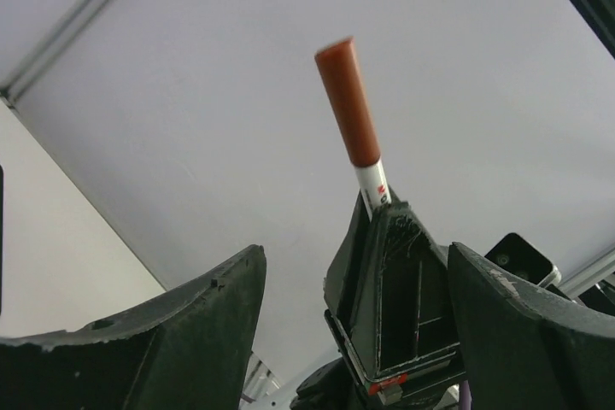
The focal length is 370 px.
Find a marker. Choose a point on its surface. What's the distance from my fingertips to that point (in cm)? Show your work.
Where the fingertips would meet: at (355, 252), depth ≈ 14.9 cm
Marker: at (335, 59), depth ≈ 10.2 cm
Ahead = object depth − fingertip depth = 10.2 − 14.9 = -4.7 cm
Right of the fingertips ≈ -0.5 cm
Down from the fingertips ≈ -5.9 cm
Straight-line distance = √(ahead² + right² + down²) = √((-4.7)² + (-0.5)² + (-5.9)²) = 7.6 cm
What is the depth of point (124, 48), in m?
0.728
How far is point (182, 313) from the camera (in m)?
0.082
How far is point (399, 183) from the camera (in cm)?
71.9
